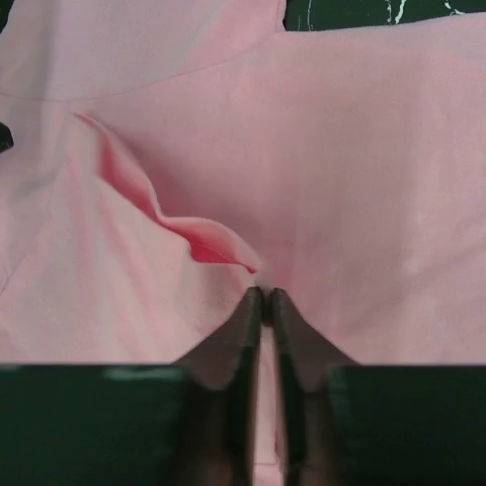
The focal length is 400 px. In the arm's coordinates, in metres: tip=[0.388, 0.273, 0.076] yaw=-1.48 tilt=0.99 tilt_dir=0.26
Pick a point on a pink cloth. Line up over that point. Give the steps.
Pink cloth: pixel (393, 174)
Going straight down, the gripper lands at: (296, 295)
Gap right in the image ~ 0.051 m
Gap up in the image ~ 0.061 m
Image right, in the arm's axes = (cos(yaw), sin(yaw)) = (cos(-1.48), sin(-1.48)) = (0.091, -0.996)
Image up, in the arm's axes = (-sin(yaw), cos(yaw)) = (0.996, 0.091)
Move = gap right * image right + gap up * image up = 0.051 * (0.091, -0.996) + 0.061 * (0.996, 0.091) = (0.065, -0.045) m
Target = tip + move = (0.388, 0.273) + (0.065, -0.045) = (0.453, 0.228) m
Distance to move = sqrt(0.065**2 + (-0.045)**2) = 0.079 m
Lined up to begin with (within 0.02 m)? 0.079 >= 0.02, so no
